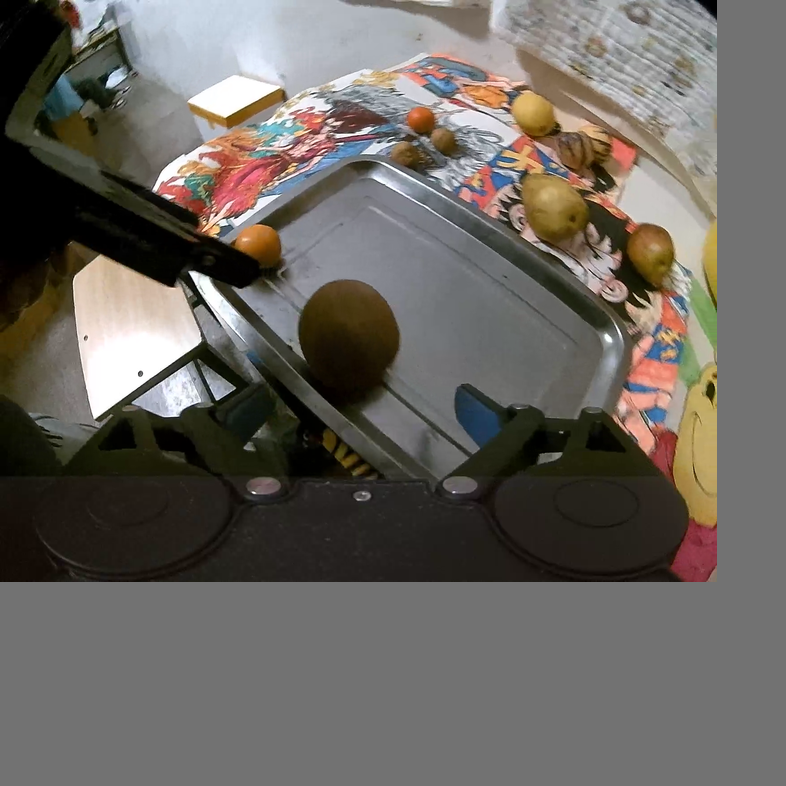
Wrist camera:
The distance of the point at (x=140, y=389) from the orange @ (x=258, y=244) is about 0.356 metres.
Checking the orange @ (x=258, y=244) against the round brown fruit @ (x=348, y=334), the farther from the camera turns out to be the orange.
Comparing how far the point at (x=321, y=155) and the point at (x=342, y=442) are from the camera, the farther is the point at (x=321, y=155).
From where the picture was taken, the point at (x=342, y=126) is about 0.334 metres away.
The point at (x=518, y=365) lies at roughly 0.209 metres from the camera.
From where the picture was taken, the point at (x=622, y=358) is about 0.194 metres away.
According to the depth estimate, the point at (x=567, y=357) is 0.210 metres from the camera.
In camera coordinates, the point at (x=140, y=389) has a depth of 0.412 metres.
